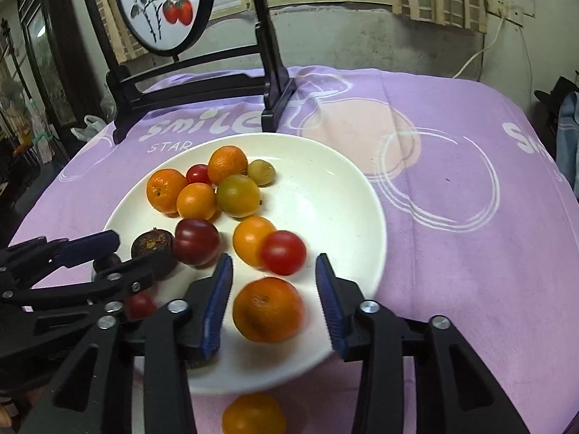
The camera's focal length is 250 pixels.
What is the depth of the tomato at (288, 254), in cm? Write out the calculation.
True size ≈ 3.0 cm
Edges: (261, 244), (304, 260)
Apparent size = √((304 - 261)² + (260 - 244)²) = 46 px
Depth = focal length · true size / apparent size = 250 · 3.0 / 46 = 16.3 cm
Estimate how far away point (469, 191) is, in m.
0.186
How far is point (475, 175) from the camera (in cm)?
19.5
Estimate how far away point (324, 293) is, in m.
0.099
